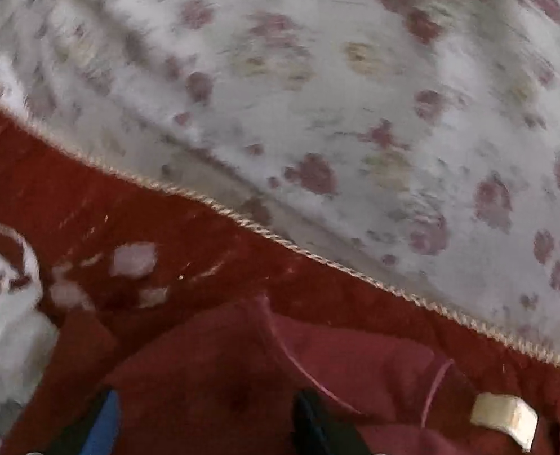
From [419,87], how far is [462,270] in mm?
110

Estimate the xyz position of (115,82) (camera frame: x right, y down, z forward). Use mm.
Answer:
(-122, -124, 241)

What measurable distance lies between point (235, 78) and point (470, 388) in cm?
22.9

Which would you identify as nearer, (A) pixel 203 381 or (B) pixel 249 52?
(A) pixel 203 381

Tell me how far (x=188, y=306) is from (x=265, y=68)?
0.509 feet

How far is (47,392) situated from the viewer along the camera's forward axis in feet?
0.360

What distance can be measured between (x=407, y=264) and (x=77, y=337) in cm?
19.3

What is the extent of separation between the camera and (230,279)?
0.206 m

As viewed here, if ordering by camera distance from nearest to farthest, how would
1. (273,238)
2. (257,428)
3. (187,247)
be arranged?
1. (257,428)
2. (187,247)
3. (273,238)

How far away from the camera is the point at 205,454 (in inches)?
3.82

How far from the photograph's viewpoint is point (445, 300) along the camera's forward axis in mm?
209

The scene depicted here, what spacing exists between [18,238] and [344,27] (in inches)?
11.06

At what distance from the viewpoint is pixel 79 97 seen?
25.7 cm

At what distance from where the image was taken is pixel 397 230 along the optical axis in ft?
0.676

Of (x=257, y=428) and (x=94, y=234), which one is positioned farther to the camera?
(x=94, y=234)

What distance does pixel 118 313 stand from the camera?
16.9cm

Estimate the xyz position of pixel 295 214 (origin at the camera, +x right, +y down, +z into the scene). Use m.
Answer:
(0.010, -0.009, 0.231)

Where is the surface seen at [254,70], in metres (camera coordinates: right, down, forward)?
(-0.012, -0.102, 0.209)

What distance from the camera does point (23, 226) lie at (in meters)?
0.227

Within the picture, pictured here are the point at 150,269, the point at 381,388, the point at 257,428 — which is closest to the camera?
the point at 257,428

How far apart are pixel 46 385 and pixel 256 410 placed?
0.092 metres

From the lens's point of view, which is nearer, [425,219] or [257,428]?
[257,428]

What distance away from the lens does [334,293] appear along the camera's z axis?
0.211 m
